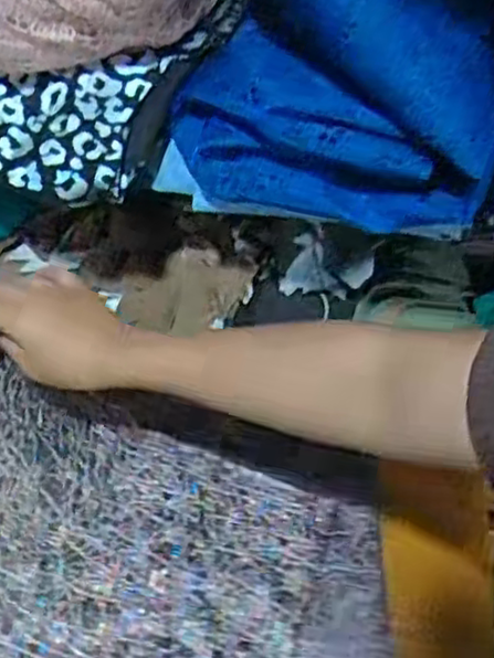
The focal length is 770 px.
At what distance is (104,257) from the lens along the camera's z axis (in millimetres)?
917

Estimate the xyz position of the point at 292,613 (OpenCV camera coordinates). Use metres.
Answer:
(0.033, 0.211, 0.586)

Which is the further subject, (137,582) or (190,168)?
(190,168)

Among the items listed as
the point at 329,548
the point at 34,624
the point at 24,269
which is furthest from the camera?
the point at 24,269

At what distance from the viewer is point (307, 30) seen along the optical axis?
564 millimetres

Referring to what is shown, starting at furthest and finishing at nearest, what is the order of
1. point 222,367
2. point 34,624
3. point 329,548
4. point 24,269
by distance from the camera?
point 24,269 > point 329,548 > point 34,624 > point 222,367

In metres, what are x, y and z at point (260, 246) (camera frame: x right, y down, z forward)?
(0.016, -0.099, 0.929)

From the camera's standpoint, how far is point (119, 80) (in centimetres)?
65.1

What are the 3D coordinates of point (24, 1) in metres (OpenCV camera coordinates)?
(-0.169, -0.249, 0.572)

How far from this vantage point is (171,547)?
0.610m

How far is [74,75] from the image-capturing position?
0.657 meters

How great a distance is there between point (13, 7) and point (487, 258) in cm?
56.1

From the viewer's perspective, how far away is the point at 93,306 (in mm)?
553

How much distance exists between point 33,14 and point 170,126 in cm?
14.7

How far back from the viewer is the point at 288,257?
933 mm

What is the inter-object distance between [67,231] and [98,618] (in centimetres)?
47.6

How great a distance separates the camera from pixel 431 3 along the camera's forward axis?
536mm

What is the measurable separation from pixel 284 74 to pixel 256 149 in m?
0.068

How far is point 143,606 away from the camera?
0.580 meters

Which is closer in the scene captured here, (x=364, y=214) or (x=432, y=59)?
(x=432, y=59)

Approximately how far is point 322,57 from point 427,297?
0.371m

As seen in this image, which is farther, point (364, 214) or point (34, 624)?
point (364, 214)

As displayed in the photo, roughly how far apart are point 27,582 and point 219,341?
0.249m
